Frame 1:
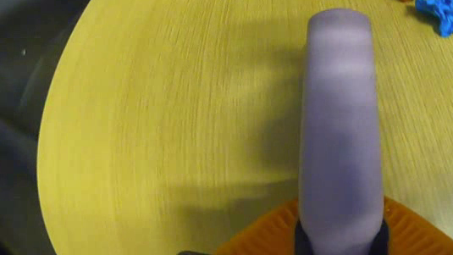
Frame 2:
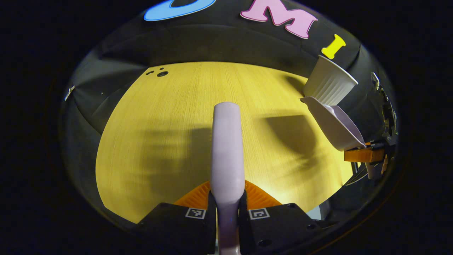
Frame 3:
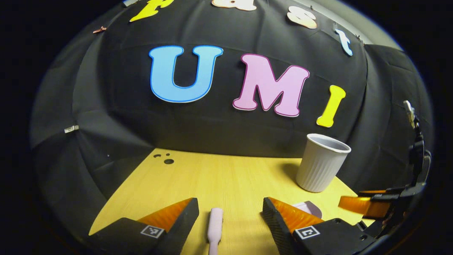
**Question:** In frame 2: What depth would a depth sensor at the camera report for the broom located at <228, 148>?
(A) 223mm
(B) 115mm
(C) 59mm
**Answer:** B

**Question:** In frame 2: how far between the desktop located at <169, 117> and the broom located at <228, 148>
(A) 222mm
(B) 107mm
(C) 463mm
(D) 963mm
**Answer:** A

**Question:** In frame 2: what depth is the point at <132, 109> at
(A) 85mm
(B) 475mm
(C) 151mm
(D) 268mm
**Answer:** D

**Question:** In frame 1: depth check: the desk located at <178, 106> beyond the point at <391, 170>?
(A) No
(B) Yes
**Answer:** B

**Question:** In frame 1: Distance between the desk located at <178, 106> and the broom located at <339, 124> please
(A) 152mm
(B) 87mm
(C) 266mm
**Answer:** A

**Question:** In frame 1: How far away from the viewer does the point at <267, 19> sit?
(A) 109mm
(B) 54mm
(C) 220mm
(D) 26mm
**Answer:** C

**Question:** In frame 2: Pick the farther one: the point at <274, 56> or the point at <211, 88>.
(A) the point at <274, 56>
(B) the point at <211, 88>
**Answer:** A

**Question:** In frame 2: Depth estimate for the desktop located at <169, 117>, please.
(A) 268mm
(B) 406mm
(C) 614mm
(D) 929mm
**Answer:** A

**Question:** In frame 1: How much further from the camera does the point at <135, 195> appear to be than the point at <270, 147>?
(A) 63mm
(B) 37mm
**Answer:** B

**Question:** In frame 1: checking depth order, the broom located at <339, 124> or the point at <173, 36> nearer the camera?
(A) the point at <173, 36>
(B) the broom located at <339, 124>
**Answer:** B

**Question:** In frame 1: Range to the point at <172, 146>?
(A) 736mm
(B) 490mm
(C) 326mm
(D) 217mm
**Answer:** D

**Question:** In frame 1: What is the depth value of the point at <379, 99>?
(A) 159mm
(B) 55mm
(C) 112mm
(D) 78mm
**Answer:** A

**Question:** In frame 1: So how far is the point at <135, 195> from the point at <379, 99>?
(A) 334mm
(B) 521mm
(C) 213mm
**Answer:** C

